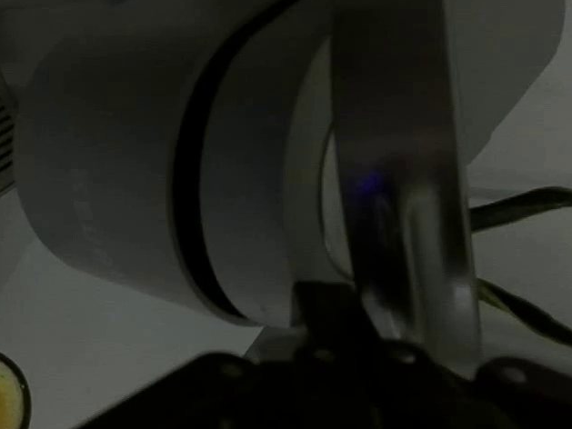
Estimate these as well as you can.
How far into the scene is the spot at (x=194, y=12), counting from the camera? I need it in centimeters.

About 23.4 centimeters.

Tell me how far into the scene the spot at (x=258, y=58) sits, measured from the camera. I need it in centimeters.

About 20.6 centimeters.

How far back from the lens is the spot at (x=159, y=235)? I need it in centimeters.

About 21.7 centimeters.

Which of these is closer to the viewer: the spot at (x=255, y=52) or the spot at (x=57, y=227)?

The spot at (x=255, y=52).

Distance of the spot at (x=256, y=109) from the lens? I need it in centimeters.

About 19.9 centimeters.

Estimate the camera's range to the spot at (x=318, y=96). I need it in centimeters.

About 19.8 centimeters.

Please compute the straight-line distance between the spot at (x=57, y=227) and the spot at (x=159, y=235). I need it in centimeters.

About 6.3 centimeters.

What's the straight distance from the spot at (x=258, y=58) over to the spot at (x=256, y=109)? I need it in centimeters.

About 1.8 centimeters.

